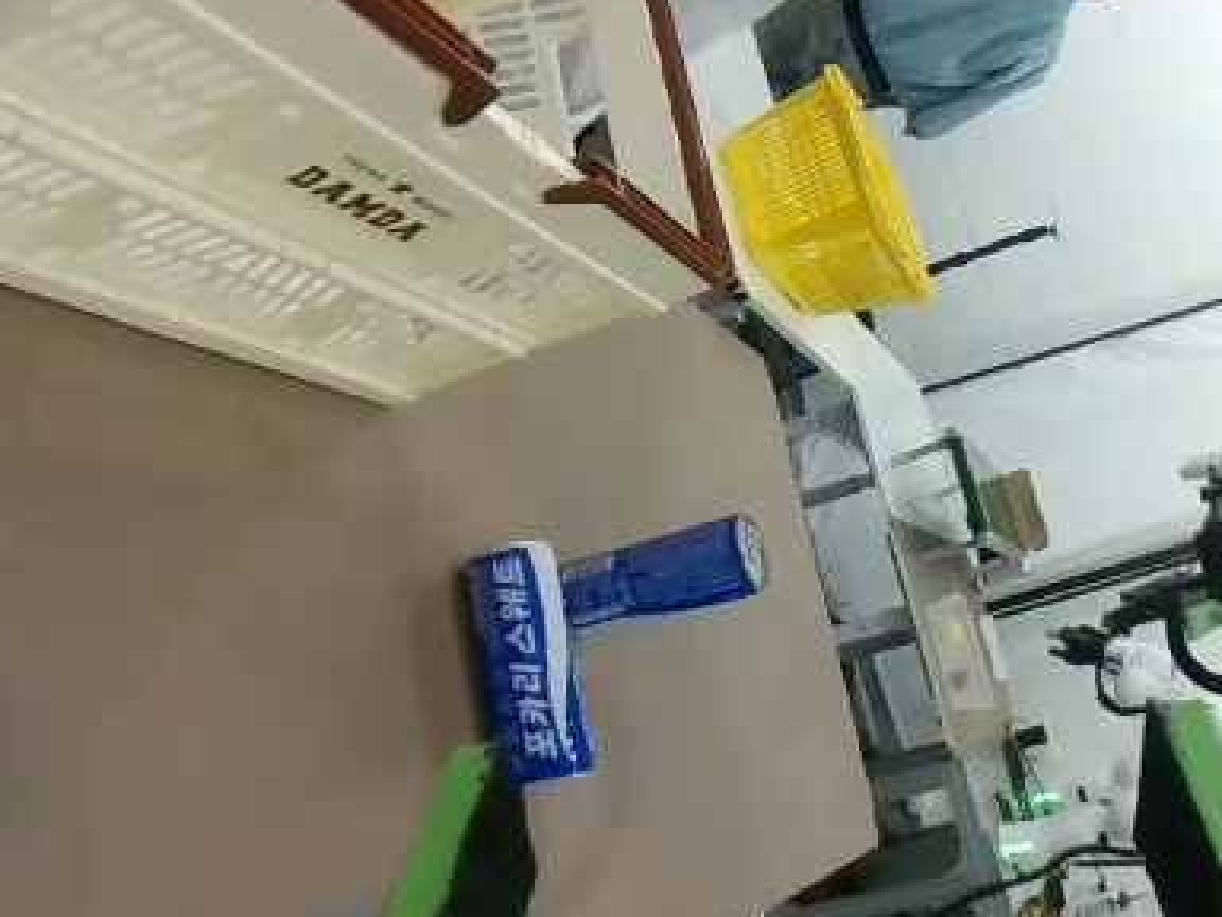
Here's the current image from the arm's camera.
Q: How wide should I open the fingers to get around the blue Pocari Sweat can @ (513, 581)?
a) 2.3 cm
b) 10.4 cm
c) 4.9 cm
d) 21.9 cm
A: c
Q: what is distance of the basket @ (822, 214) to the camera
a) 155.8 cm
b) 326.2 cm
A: a
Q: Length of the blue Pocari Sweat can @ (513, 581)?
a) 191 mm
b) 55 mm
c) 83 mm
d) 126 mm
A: d
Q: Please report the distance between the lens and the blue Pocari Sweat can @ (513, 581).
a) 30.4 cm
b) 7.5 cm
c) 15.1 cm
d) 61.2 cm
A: d
